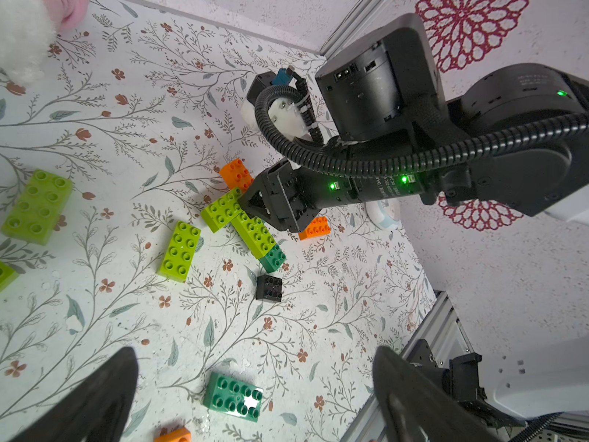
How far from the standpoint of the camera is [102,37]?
314 mm

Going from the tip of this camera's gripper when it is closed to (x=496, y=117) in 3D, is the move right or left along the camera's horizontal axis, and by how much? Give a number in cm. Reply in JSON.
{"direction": "right", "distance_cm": 14.6}

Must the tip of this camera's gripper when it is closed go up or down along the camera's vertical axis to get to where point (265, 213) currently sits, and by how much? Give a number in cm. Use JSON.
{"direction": "up", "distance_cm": 5.9}

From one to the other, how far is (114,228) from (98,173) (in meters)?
0.066

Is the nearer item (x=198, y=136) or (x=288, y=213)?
(x=288, y=213)

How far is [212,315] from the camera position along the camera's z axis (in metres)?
0.304

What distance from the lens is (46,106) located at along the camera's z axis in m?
0.244

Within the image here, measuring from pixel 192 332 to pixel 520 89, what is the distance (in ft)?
1.154

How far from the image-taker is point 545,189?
170 mm

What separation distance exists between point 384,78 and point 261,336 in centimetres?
30.9

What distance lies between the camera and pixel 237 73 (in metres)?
0.475

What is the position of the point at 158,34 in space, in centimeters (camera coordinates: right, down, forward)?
(-22.8, -29.4, 38.3)

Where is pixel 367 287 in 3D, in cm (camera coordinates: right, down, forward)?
(14.5, 12.7, 53.6)

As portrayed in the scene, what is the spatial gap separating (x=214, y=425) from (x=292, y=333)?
0.148 m

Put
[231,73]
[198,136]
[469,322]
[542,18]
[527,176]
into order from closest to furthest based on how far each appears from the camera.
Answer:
[527,176], [198,136], [231,73], [542,18], [469,322]

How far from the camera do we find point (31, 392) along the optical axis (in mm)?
180

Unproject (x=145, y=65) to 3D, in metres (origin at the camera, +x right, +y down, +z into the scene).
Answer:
(-0.227, -0.222, 0.345)

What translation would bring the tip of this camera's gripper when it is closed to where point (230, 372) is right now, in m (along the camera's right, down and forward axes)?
(-0.066, 0.126, 0.204)

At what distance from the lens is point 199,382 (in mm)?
271

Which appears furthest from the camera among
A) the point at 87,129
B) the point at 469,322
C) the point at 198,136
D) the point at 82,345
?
the point at 469,322

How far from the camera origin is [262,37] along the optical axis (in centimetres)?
57.6

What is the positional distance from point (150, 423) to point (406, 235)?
0.744 metres

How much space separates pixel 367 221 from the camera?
61.6cm

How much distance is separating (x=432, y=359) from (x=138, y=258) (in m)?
0.616

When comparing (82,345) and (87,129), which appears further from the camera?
(87,129)

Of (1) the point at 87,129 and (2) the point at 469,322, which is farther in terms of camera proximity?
(2) the point at 469,322

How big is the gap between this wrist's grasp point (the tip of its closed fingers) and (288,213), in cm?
18.0
